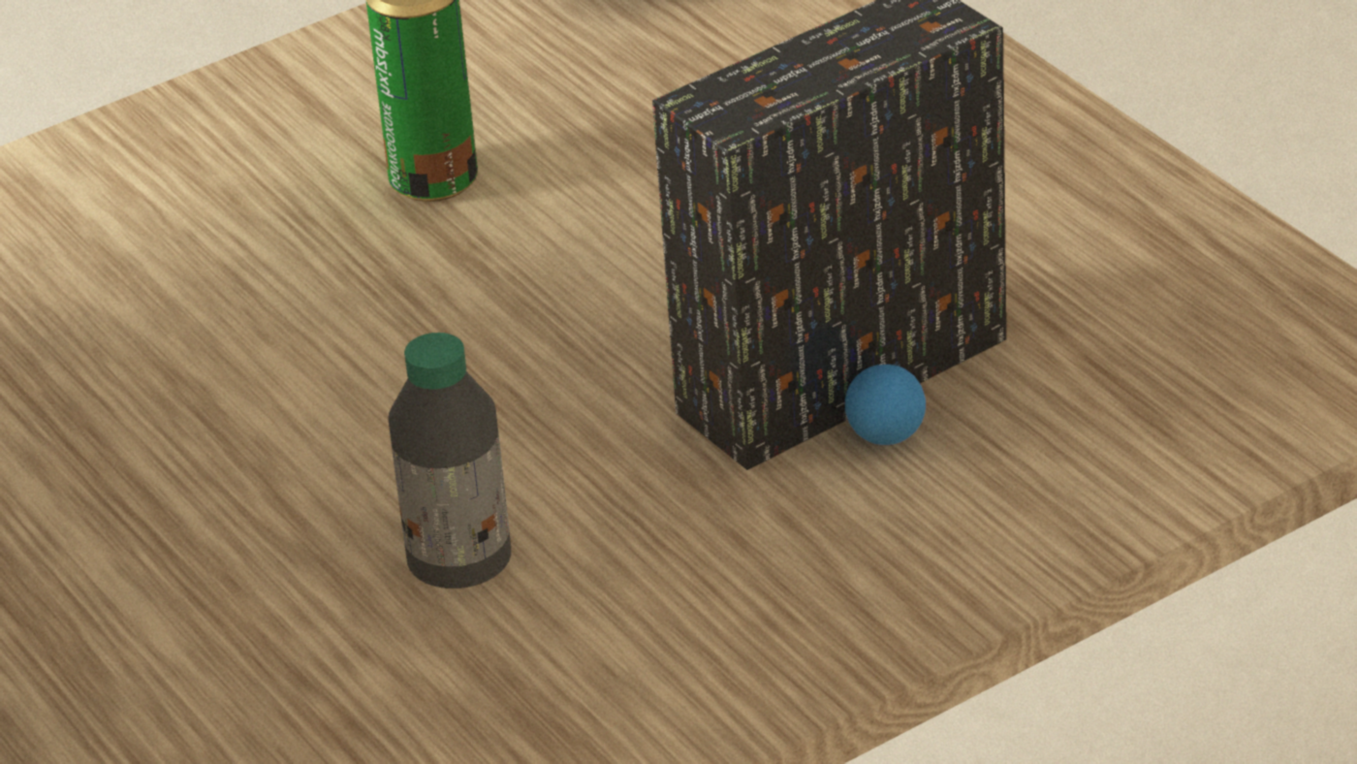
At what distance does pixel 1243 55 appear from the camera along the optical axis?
12.109 ft

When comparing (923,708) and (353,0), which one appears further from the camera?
(353,0)

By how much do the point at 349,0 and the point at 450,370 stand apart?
78.07 inches

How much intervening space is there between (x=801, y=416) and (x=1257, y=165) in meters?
1.565

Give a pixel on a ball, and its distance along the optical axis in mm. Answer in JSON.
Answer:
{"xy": [885, 404], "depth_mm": 2043}

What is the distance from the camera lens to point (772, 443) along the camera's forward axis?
206.1cm

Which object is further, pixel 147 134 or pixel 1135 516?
pixel 147 134

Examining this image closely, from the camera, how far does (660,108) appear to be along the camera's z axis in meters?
1.977

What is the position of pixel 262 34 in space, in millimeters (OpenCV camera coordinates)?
(-409, -342, 3826)

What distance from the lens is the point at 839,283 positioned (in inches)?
80.07

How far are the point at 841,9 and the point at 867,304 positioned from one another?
1.358ft

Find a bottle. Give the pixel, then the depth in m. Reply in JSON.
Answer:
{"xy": [448, 468], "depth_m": 1.950}

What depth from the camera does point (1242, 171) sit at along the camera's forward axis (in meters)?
3.538

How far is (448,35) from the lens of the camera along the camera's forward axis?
2216mm

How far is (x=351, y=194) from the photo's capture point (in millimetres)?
2290

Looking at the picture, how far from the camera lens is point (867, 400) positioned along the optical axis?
204.5 cm

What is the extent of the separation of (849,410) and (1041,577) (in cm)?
14.8

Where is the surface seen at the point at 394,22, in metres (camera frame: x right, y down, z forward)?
(-0.161, -0.203, 2.202)
